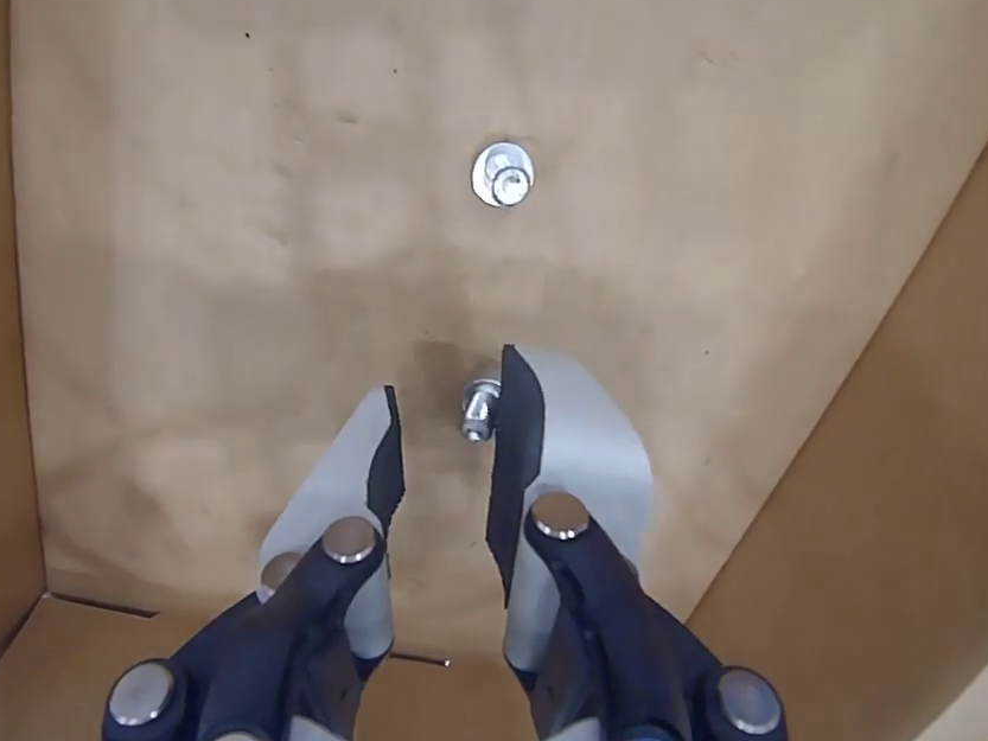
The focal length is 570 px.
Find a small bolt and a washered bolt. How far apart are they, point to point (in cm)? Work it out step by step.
Small bolt: at (480, 407), depth ≈ 14.3 cm
Washered bolt: at (503, 172), depth ≈ 12.2 cm
Offset in the image plane ≈ 5.2 cm
Depth offset = 14.3 − 12.2 = 2.1 cm
Total distance = √(offset in the image plane² + depth offset²) = √(5.2² + 2.1²) = 5.6 cm
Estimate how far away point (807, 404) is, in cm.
15.8
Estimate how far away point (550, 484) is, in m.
0.094
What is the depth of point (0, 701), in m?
0.141
